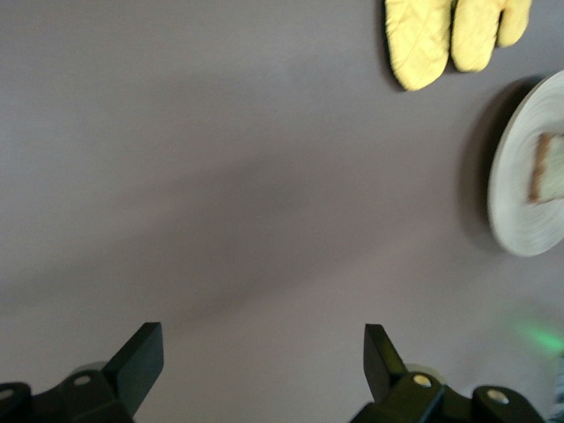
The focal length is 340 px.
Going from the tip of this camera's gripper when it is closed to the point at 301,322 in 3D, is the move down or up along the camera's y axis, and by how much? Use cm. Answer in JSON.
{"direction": "down", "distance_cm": 7.8}

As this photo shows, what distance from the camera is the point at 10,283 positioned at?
11.50 inches

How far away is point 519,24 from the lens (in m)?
0.462

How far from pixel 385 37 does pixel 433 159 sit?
180 mm

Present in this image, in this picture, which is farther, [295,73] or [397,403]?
[295,73]

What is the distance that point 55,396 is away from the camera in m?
0.102

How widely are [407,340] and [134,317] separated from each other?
1.391ft

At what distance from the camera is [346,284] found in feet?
1.529

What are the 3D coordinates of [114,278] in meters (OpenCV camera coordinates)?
(-0.165, 0.061, 0.329)

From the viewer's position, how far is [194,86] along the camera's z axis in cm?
32.0

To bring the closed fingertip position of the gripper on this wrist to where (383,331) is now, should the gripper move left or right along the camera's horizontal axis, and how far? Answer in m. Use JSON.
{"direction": "right", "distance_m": 0.051}

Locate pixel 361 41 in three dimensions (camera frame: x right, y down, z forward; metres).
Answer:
(0.087, -0.197, 0.386)

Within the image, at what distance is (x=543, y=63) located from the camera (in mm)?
537

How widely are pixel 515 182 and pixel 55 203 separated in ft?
2.127

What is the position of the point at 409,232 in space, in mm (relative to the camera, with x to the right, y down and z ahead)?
(181, 25, 495)

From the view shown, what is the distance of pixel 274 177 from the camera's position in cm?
37.9

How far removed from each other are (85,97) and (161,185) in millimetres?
96

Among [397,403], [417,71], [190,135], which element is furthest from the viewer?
[417,71]

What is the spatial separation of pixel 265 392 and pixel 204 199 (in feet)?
0.905

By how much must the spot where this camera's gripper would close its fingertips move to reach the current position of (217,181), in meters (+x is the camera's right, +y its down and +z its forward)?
(-0.059, -0.097, 0.187)

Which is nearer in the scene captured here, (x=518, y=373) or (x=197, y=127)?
(x=197, y=127)

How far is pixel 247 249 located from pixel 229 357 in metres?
0.137

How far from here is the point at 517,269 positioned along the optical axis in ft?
2.144

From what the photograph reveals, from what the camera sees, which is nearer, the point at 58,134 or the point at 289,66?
the point at 58,134

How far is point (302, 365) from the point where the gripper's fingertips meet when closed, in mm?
337

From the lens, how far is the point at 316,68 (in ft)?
1.213

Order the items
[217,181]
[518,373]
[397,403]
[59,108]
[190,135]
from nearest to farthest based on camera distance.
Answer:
1. [397,403]
2. [59,108]
3. [190,135]
4. [217,181]
5. [518,373]
